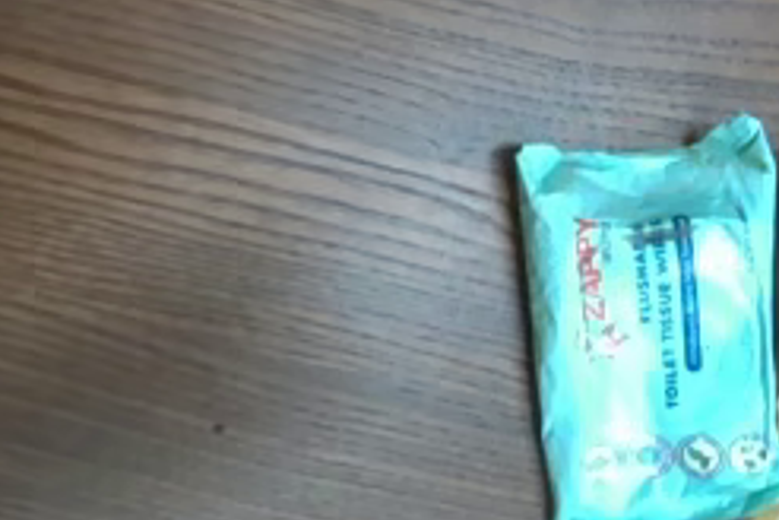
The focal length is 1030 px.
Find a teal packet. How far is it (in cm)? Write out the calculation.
Position in the image: (644, 223)
Edge pixels: (536, 344), (770, 322)
Apparent size = sqrt((770 - 536)**2 + (344 - 322)**2) = 235 px
Real size ~ 6.9 cm
Depth = focal length * real size / apparent size = 1030 * 6.9 / 235 = 30.2 cm
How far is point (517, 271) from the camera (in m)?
0.329
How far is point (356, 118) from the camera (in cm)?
31.9
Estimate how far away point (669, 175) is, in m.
0.313
